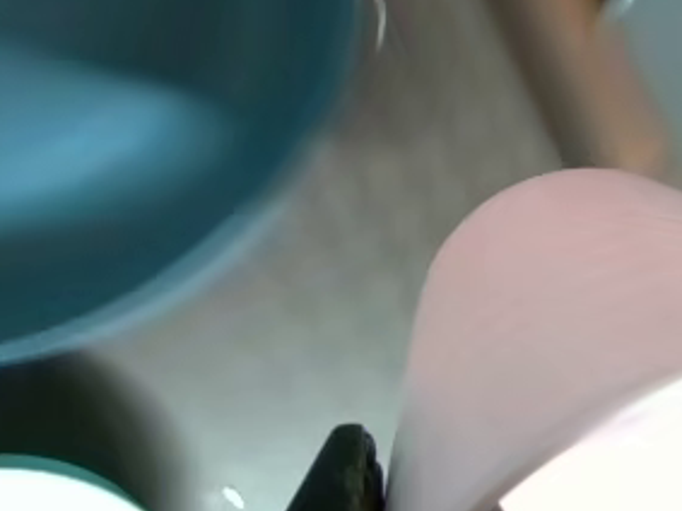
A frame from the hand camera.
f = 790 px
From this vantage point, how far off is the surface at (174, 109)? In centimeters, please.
around 24.9 centimeters
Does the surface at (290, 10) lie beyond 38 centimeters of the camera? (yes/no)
no
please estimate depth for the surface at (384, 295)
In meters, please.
around 0.271 meters
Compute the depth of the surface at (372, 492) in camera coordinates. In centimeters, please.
around 8.3 centimeters
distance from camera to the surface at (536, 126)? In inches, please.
around 11.1 inches
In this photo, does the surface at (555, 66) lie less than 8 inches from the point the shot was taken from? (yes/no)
no
